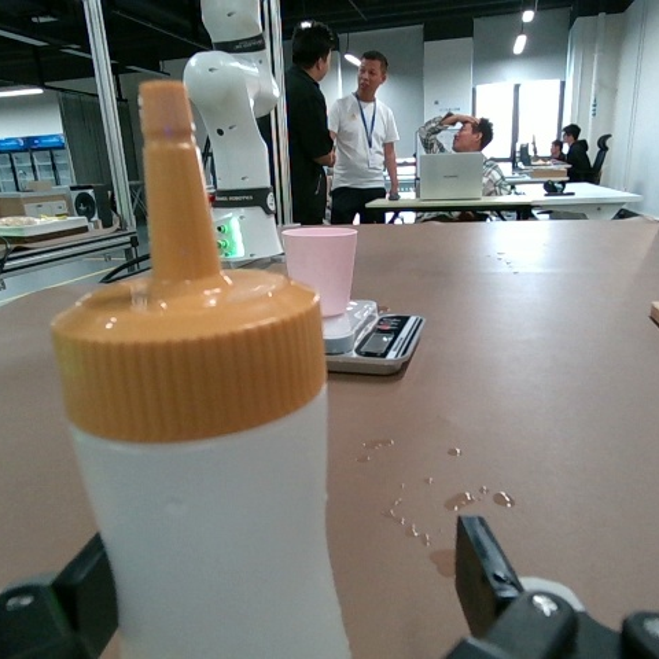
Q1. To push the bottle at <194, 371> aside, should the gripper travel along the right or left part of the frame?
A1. left

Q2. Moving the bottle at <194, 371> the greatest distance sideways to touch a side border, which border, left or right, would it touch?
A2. right

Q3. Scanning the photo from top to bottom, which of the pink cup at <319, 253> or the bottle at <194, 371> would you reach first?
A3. the pink cup

